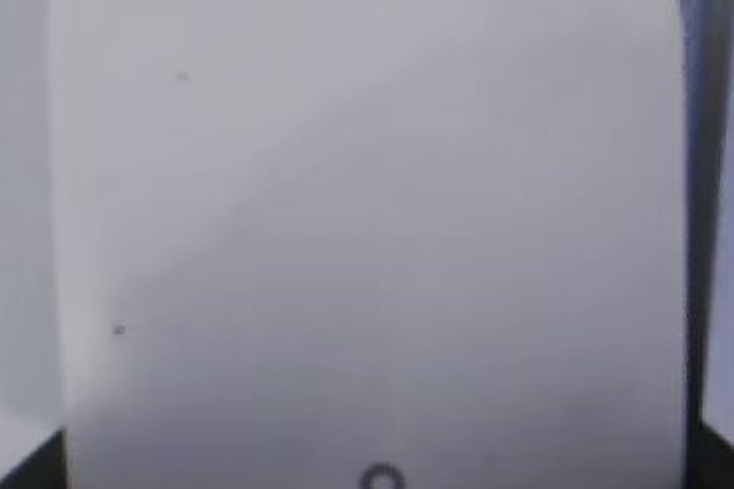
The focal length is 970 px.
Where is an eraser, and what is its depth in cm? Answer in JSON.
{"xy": [370, 265], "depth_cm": 9.5}
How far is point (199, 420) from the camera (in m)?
0.10
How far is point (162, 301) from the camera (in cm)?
9.5
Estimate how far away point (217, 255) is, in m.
0.10
